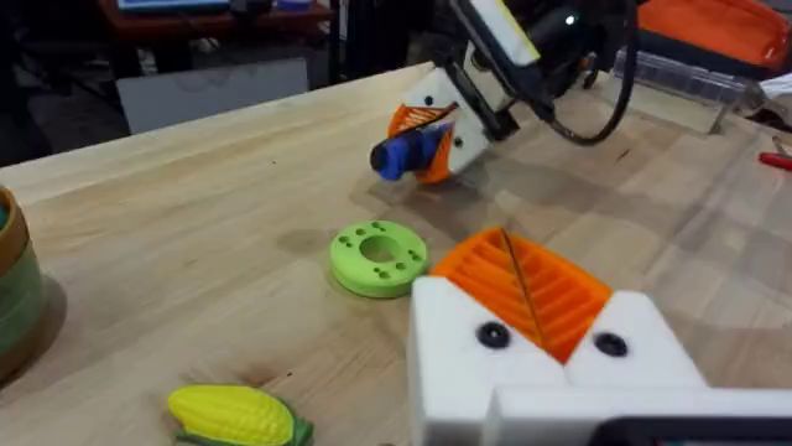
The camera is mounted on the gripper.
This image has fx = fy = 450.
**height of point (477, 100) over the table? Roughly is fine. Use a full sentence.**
Relative to the table, the height of point (477, 100) is 5 inches.

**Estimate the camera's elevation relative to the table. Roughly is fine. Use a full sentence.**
The camera is 11 inches above the table.

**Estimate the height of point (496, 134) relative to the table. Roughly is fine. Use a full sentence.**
Measured up from the table, point (496, 134) is at 4 inches.

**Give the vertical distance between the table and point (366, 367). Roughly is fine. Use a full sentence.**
Relative to the table, the height of point (366, 367) is 0 inches.

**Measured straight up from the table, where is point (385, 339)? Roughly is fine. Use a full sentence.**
Measured up from the table, point (385, 339) is at 0 inches.

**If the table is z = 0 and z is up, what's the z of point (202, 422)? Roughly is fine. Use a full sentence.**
Point (202, 422) is 1 inch above the table.

